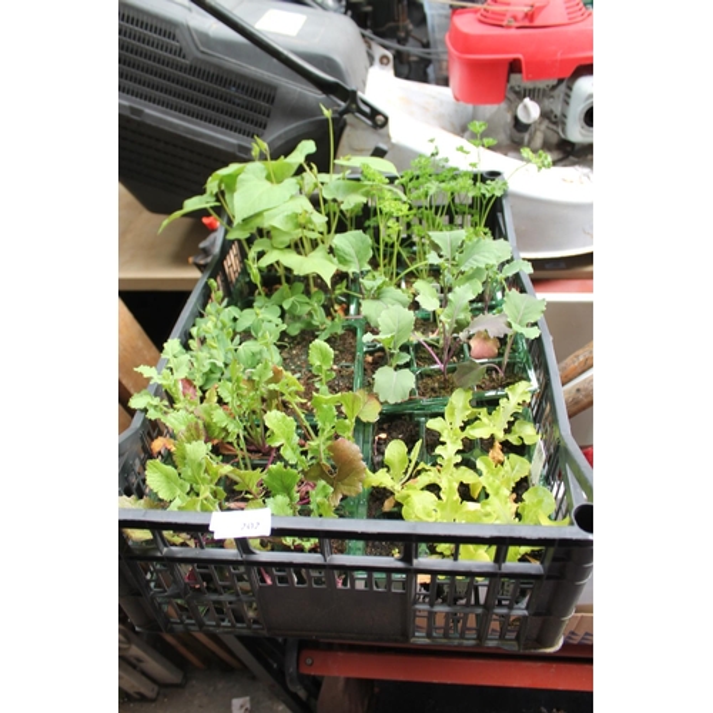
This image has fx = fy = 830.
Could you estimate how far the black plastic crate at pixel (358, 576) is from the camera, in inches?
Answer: 27.4 in from the camera.
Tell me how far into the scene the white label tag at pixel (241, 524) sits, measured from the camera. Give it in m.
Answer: Looks like 0.647 m.
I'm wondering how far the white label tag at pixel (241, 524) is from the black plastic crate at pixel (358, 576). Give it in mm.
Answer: Around 116 mm, point to point.
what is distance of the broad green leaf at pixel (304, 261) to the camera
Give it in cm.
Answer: It's roughly 87.0 cm from the lens.
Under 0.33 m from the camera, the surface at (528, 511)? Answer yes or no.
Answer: No.
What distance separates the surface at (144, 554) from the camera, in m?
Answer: It's roughly 0.684 m from the lens.
